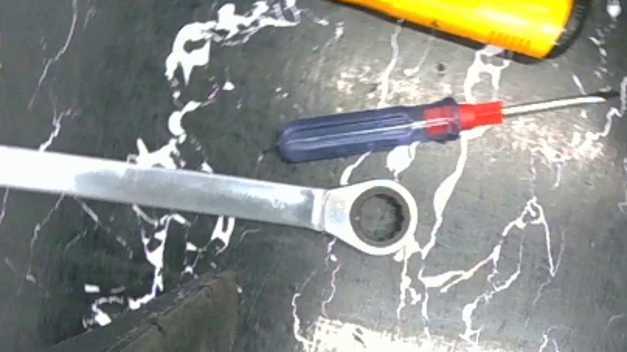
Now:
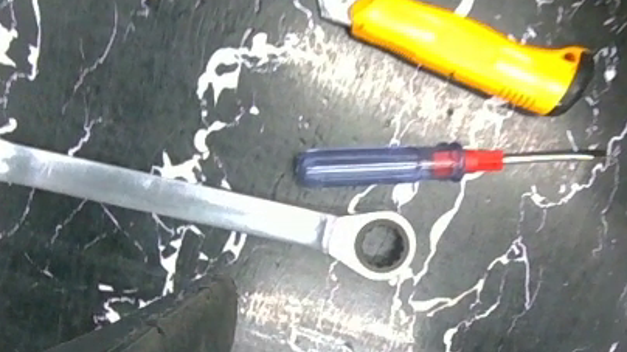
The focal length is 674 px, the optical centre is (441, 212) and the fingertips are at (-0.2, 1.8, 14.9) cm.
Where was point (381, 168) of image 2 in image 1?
[369, 133]
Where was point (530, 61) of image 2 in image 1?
out of view
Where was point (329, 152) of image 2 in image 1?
[311, 122]
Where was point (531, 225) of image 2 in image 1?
[545, 183]
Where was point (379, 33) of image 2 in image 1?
out of view
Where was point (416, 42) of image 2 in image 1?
out of view
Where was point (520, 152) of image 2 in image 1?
[523, 103]
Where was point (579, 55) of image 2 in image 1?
out of view
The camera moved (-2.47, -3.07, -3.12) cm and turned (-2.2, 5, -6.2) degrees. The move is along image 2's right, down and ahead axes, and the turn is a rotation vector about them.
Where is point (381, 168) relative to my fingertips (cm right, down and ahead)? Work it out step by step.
Match in image 1: (369, 133)
Lens distortion: small
Corrected for the turn = (369, 133) rotated by (2.2, -5, 6.2) degrees = (319, 95)
Disparity in y = 95 − 168 = -73 px
Pixels from centre = 95 − 212 = -117 px
Depth = (focal length × move down − pixels from centre × move ahead) / disparity = (674 × (-3.07) − (-117) × (-3.12)) / (-73) = (-2069.18 − 365.04) / (-73) = -2434.22 / (-73) = 33.3 cm
Right of the camera = (x − centre x) × depth / focal length = (381 − 441) × 33.3 / 674 = -3.0 cm
Down from the camera = (y − centre y) × depth / focal length = (168 − 212) × 33.3 / 674 = -2.2 cm
From the fingertips = (right, down, depth) − fingertips = (-3.0, -2.2, 33.3) − (-0.2, 1.8, 14.9) = (-2.8, -4.0, 18.4) cm
Is that point where the fingertips would close? no
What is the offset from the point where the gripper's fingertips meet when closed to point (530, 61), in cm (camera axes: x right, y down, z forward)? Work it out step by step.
Match in image 1: out of view, so can't triangulate
Depth by eye ≈ 33.6 cm
Right of the camera = (x − centre x) × depth / focal length = (530 − 441) × 33.6 / 674 = 4.4 cm
Down from the camera = (y − centre y) × depth / focal length = (61 − 212) × 33.6 / 674 = -7.5 cm
From the fingertips = (right, down, depth) − fingertips = (4.4, -7.5, 33.6) − (-0.2, 1.8, 14.9) = (4.6, -9.3, 18.7) cm
Is that point where the fingertips would close? no
